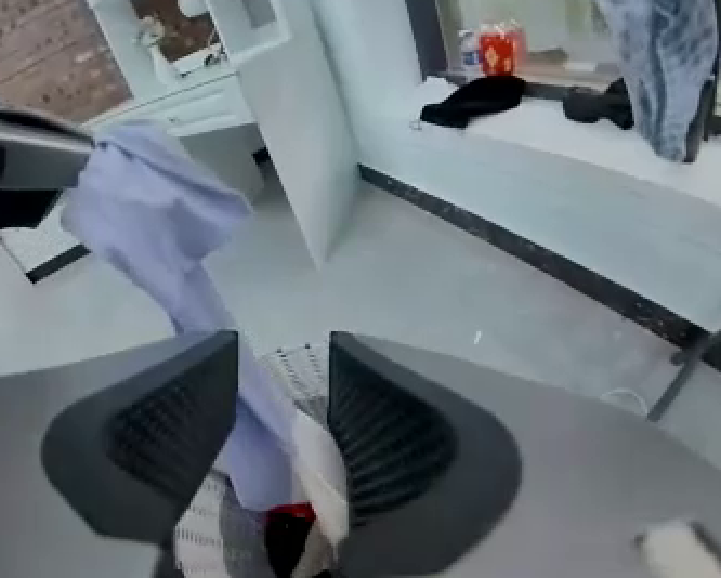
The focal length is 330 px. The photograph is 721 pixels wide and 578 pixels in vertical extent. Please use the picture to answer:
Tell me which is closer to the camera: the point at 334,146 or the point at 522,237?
the point at 522,237

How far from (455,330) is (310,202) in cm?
60.6

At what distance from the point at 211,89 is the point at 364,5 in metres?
0.608

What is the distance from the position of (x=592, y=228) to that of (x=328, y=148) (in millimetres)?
903

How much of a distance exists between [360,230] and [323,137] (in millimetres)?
392

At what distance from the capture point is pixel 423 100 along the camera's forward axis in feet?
3.395

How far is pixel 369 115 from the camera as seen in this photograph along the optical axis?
1156mm

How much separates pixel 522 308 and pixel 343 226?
728 mm

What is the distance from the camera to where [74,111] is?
3.841 ft

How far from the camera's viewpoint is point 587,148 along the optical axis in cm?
67.0

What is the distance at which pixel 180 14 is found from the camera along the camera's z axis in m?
0.980

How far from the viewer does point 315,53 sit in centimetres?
98.8

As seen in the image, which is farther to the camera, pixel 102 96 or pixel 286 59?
pixel 102 96

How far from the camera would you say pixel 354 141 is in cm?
136.7

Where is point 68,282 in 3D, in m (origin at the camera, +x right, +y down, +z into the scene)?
(-1.640, 0.088, 1.464)

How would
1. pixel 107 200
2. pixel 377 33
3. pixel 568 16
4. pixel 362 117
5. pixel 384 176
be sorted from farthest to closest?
pixel 384 176
pixel 362 117
pixel 377 33
pixel 568 16
pixel 107 200

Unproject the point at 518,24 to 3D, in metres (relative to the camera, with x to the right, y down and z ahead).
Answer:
(0.567, -0.789, 0.807)

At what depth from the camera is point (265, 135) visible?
2.640 feet

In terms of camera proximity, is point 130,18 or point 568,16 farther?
point 130,18

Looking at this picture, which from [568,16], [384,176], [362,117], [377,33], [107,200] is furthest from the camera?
[384,176]

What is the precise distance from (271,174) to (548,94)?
4.778ft

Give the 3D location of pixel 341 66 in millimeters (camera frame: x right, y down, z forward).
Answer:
(-46, -848, 1065)

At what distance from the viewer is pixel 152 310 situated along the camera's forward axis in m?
1.211
